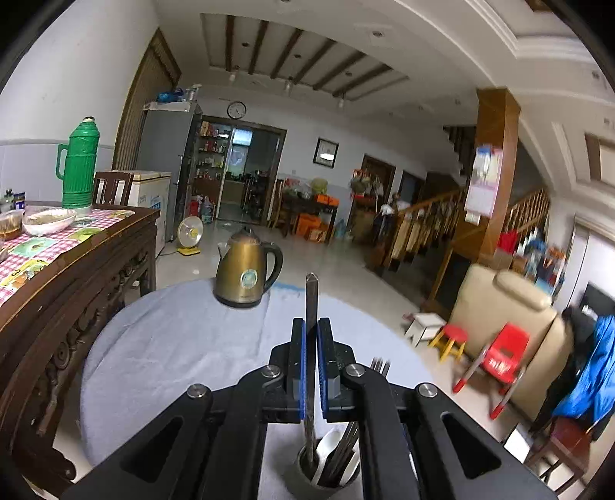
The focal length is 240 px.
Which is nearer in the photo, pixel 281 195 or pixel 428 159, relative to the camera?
pixel 281 195

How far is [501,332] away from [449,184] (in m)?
4.484

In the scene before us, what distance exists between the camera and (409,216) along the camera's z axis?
10.079 ft

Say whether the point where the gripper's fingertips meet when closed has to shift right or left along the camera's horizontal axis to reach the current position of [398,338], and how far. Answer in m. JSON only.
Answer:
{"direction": "right", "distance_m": 0.297}

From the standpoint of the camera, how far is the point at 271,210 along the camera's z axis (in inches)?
179.28

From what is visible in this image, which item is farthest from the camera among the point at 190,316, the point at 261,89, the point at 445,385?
the point at 261,89

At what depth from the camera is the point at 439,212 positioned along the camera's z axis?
126.76 inches

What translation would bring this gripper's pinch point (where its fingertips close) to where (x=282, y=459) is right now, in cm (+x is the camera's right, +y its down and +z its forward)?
(-3.7, 26.9, 14.3)

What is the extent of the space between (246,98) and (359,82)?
2162 millimetres

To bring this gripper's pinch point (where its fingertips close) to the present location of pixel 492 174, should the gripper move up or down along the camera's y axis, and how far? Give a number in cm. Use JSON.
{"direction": "up", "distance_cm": 85.4}

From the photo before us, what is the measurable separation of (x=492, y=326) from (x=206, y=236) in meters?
3.501

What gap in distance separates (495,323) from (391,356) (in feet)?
4.576

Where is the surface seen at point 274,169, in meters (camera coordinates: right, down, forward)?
(-0.628, -1.842, 4.321)

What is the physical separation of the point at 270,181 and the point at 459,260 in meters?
3.638

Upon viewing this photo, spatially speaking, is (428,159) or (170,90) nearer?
(170,90)

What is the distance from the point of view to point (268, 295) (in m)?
0.785

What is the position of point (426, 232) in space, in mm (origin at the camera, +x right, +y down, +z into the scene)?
(1850, -489, 3283)

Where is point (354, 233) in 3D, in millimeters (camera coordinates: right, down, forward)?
(1044, -668, 5059)

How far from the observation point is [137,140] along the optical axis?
6.386ft

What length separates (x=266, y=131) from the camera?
397.2 centimetres

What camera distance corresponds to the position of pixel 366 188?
4.958 m

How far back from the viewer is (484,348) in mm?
1153

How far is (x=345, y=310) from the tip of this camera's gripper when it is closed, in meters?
0.706

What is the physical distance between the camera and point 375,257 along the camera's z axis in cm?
346.9

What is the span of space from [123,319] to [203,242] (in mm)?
2664

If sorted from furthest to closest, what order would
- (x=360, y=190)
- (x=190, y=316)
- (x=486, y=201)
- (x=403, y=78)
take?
(x=360, y=190) > (x=403, y=78) > (x=486, y=201) > (x=190, y=316)

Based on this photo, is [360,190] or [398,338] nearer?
[398,338]
